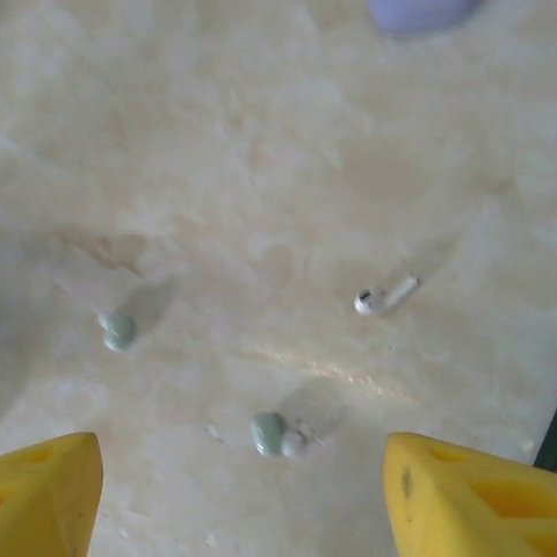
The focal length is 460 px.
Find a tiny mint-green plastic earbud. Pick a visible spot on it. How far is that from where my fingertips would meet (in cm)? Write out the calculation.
Where the fingertips would meet: at (242, 455), depth ≈ 9.3 cm
Tiny mint-green plastic earbud: at (115, 331), depth ≈ 27.6 cm
Forward = object depth − fingertip depth = 27.6 − 9.3 = 18.3 cm
Right of the fingertips ≈ -7.5 cm
Down from the fingertips ≈ -0.6 cm
Distance = √(forward² + right² + down²) = √(18.3² + (-7.5)² + (-0.6)²) = 19.8 cm
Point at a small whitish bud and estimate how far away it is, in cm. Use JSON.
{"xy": [295, 442], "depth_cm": 23.1}
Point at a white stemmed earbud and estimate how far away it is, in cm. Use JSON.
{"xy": [386, 294], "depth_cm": 22.8}
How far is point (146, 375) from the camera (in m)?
0.27
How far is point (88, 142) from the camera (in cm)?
33.0
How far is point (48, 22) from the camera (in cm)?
37.5
